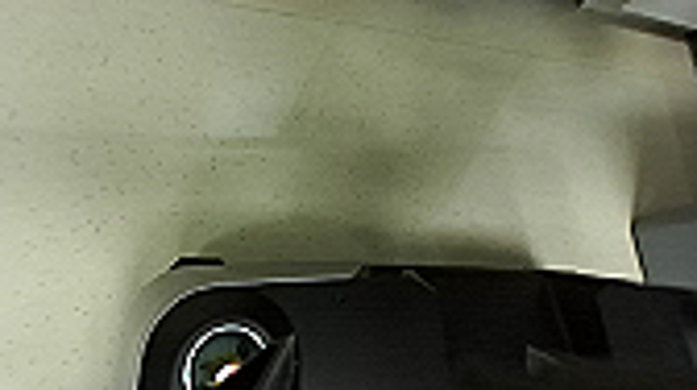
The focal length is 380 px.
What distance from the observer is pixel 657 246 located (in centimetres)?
85.2

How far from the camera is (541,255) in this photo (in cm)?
75.6

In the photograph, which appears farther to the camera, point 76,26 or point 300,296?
point 76,26

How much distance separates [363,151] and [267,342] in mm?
451

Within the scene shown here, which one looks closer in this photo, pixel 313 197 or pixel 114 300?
pixel 114 300

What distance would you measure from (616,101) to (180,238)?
1.071 meters

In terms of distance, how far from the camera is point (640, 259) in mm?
875

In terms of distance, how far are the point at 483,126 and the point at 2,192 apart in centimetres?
78.1

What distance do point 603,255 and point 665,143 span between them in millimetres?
443

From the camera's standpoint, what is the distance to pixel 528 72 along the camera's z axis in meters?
0.868

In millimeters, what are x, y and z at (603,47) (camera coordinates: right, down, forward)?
(680, -393, 1002)

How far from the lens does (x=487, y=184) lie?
745mm

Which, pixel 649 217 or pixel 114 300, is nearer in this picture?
pixel 114 300

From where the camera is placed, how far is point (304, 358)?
26.2 cm

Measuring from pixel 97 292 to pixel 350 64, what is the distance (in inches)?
20.76

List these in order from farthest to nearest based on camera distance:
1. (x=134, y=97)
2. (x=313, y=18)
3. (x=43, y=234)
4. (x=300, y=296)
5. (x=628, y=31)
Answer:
(x=628, y=31), (x=313, y=18), (x=134, y=97), (x=43, y=234), (x=300, y=296)

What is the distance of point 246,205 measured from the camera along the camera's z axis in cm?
55.6

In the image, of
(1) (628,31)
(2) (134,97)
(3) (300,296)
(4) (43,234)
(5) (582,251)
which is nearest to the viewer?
(3) (300,296)

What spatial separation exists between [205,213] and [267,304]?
0.311m

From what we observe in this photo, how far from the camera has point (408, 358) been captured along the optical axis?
29.0 cm

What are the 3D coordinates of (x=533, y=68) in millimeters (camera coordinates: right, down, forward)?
(431, -296, 877)

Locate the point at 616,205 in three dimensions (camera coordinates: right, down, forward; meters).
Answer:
(0.628, 0.024, 0.882)

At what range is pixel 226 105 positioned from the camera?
0.583 meters
